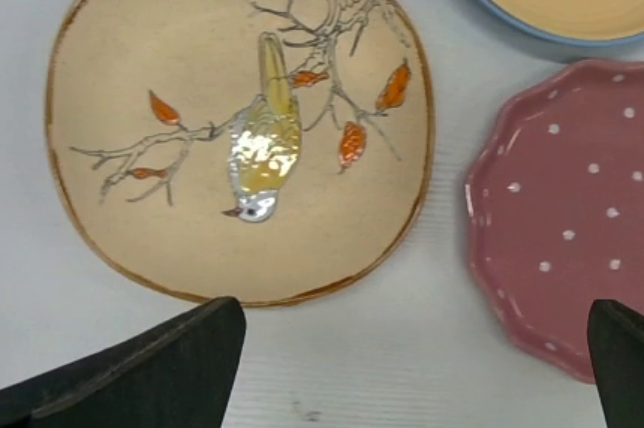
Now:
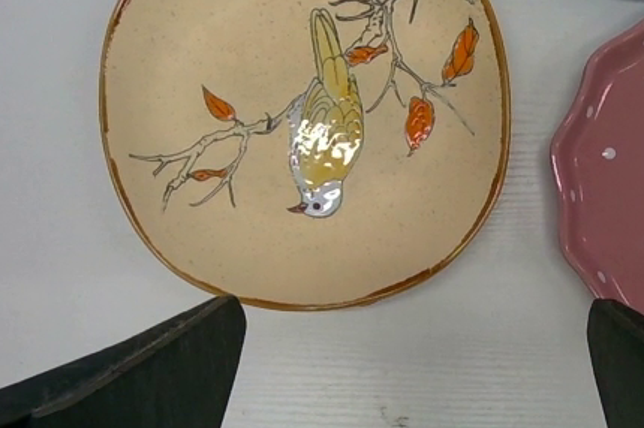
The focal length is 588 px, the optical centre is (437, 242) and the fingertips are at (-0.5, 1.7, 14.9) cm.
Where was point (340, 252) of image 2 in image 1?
[270, 255]
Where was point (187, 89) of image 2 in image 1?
[135, 91]
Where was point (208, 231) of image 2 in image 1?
[144, 226]
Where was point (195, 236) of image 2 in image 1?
[130, 230]
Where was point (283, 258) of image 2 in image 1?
[215, 257]
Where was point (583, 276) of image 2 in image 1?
[485, 291]
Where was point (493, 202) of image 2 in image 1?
[412, 221]
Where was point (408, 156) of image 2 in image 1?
[339, 174]
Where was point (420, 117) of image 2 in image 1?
[353, 140]
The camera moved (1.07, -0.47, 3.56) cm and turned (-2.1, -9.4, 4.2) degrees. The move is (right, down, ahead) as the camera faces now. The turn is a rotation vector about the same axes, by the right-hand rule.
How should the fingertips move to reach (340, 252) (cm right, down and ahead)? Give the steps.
Match in image 1: (270, 255)
Lens distortion: small
Corrected for the turn = (270, 255) rotated by (2.1, 9.4, -4.2) degrees = (371, 242)
Shift in x = 371 - 340 = 31 px
Pixels from centre = 371 - 437 = -66 px
Depth = (focal length * move right - pixels from centre * move ahead) / shift = (588 * 1.07 - (-66) * 3.56) / 31 = (629.16 - (-234.96)) / 31 = 864.12 / 31 = 27.9 cm
Right of the camera = (x - centre x) * depth / focal length = (340 - 437) * 27.9 / 588 = -4.6 cm
Down from the camera = (y - centre y) * depth / focal length = (252 - 242) * 27.9 / 588 = 0.5 cm
Offset = (right, down, depth) - fingertips = (-4.6, 0.5, 27.9) - (-0.5, 1.7, 14.9) = (-4.1, -1.2, 13.0) cm
Between the fingers? no
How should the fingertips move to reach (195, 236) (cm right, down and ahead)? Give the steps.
Match in image 1: (130, 230)
Lens distortion: small
Corrected for the turn = (130, 230) rotated by (2.1, 9.4, -4.2) degrees = (243, 228)
Shift in x = 243 - 195 = 48 px
Pixels from centre = 243 - 437 = -194 px
Depth = (focal length * move right - pixels from centre * move ahead) / shift = (588 * 1.07 - (-194) * 3.56) / 48 = (629.16 - (-690.64)) / 48 = 1319.8 / 48 = 27.5 cm
Right of the camera = (x - centre x) * depth / focal length = (195 - 437) * 27.5 / 588 = -11.3 cm
Down from the camera = (y - centre y) * depth / focal length = (236 - 242) * 27.5 / 588 = -0.3 cm
Offset = (right, down, depth) - fingertips = (-11.3, -0.3, 27.5) - (-0.5, 1.7, 14.9) = (-10.8, -2.0, 12.6) cm
Between the fingers? no
